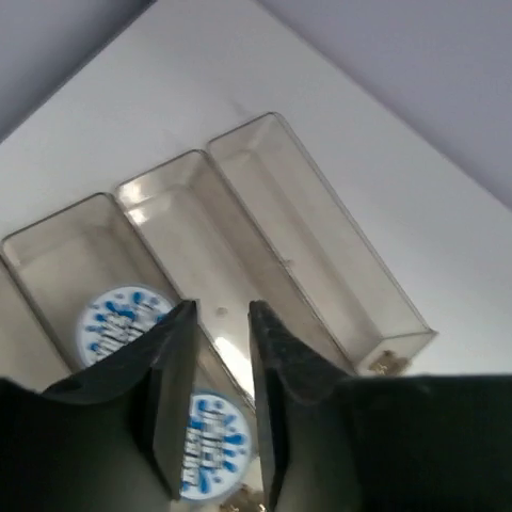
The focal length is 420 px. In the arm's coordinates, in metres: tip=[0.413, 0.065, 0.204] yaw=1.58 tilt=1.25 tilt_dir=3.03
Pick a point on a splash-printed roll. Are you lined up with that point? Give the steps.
Splash-printed roll: at (129, 309)
Where the gripper would land if lowered straight down: (147, 361)
Error right in the picture ≈ -0.023 m
Error up in the picture ≈ 0.022 m
Picture right, in the arm's axes = (cos(yaw), sin(yaw)) = (cos(1.58), sin(1.58)) = (-0.009, 1.000)
Picture up, in the arm's axes = (-sin(yaw), cos(yaw)) = (-1.000, -0.009)
Move = error right × picture right + error up × picture up = -0.023 × (-0.009, 1.000) + 0.022 × (-1.000, -0.009) = (-0.022, -0.023) m
Goal = tip + move = (0.413, 0.065) + (-0.022, -0.023) = (0.391, 0.042) m
Length of the move = √((-0.022)² + (-0.023)²) = 0.032 m
Lined up (within 0.02 m)? 0.032 ≥ 0.02, so no
